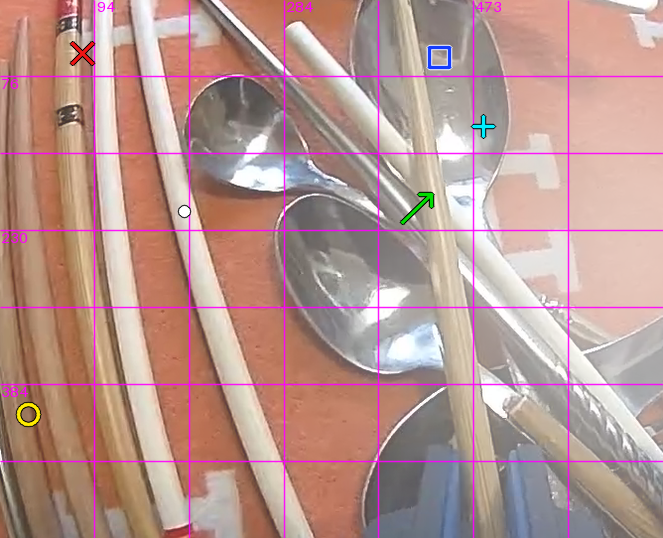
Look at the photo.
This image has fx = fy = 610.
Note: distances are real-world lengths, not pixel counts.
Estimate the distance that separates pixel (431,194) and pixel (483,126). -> 0.03 m.
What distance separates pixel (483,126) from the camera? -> 0.14 m.
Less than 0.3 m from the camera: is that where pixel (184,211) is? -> Yes.
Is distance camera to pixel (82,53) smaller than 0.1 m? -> No.
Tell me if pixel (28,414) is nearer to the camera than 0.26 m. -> Yes.
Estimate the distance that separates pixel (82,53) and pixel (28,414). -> 0.09 m.
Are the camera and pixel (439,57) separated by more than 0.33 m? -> No.
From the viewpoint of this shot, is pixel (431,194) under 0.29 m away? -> Yes.
